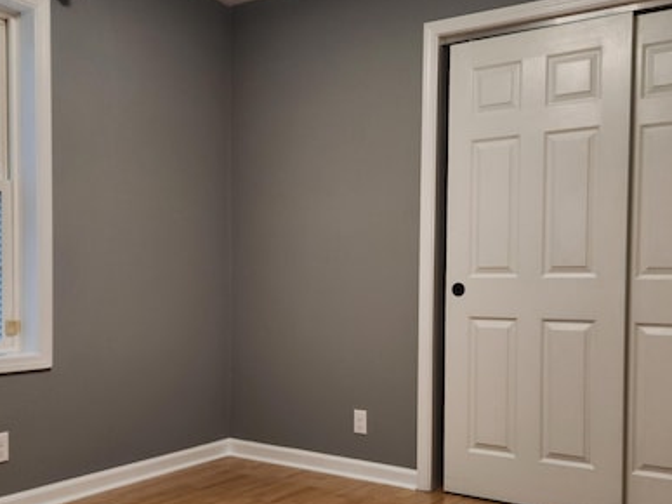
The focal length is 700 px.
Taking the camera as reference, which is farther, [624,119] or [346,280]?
[346,280]

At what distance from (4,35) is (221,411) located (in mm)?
2193

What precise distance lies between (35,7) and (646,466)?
3207mm

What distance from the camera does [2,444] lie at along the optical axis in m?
2.82

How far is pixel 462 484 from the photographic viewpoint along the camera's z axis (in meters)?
3.26

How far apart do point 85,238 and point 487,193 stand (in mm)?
1866

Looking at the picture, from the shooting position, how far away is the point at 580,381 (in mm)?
3004

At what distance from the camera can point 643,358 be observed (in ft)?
9.50

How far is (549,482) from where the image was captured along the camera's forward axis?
303 cm

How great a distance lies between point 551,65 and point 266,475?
2.41 m

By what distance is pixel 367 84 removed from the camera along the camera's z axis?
3.62 meters

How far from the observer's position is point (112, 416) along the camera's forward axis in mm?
3309

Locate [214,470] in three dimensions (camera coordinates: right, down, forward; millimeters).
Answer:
(-647, 1160, 3655)

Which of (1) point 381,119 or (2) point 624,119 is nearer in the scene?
(2) point 624,119

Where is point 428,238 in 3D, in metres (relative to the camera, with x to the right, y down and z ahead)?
(0.44, -0.06, 3.37)

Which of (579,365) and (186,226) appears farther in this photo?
(186,226)

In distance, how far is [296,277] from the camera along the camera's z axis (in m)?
3.82

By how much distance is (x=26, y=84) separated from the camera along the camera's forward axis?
3.05 meters

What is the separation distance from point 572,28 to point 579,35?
5 cm

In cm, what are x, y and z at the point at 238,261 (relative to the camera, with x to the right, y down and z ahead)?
(-56, 6, 404)

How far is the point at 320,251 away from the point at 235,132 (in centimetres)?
92
